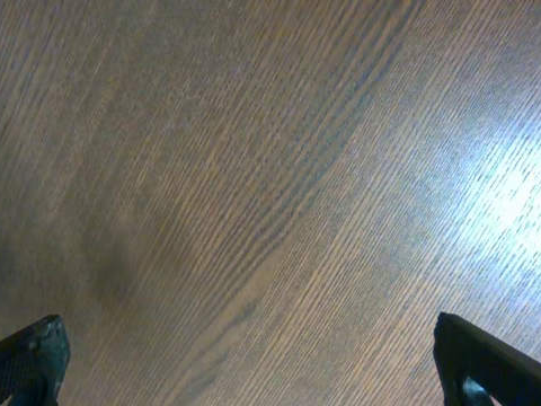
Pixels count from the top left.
viewer distance to the point at (x=424, y=97): 0.201 m.
depth reading for the point at (x=17, y=185): 0.211 m.
the point at (x=24, y=18) / the point at (x=285, y=350) distance: 0.249 m.
line length the point at (x=124, y=291) to the point at (x=424, y=97): 0.203 m.
